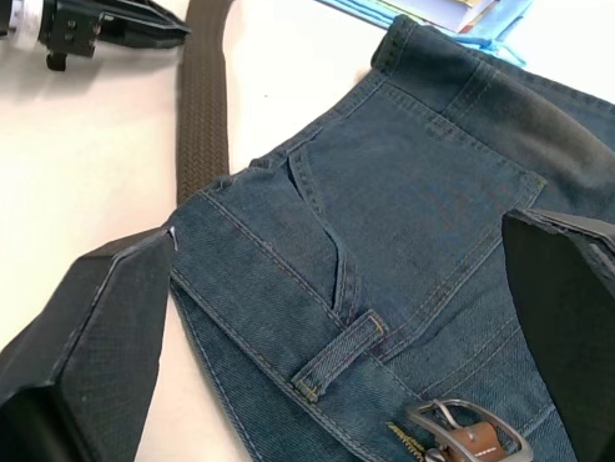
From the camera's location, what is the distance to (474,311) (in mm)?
223

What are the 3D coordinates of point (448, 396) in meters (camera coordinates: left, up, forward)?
(-0.056, -0.066, 0.192)

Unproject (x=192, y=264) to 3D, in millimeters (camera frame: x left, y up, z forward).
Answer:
(53, -15, 226)

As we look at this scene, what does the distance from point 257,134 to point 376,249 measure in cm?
11.3

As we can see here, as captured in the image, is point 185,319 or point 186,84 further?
point 186,84

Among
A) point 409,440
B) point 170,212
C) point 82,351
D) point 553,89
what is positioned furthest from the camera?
point 553,89

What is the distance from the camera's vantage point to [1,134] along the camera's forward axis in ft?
0.940

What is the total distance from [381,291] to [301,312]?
0.039 meters

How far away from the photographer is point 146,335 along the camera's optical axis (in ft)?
0.274

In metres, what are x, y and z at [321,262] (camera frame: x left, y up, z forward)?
(-0.006, -0.015, 0.227)

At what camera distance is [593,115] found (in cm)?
34.5

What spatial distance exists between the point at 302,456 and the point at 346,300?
0.067 meters

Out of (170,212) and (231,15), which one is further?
(231,15)

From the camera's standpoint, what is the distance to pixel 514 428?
0.183m

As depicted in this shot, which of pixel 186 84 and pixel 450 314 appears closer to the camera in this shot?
pixel 450 314

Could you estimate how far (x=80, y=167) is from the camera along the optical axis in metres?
0.273

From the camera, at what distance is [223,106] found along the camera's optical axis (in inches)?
12.40

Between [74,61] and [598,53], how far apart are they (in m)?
0.431

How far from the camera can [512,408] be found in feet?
0.627

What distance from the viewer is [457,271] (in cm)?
23.9

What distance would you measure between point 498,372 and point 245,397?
4.16 inches

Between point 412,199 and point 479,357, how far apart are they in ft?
0.326

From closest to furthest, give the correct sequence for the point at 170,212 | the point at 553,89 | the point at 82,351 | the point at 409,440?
the point at 82,351
the point at 409,440
the point at 170,212
the point at 553,89
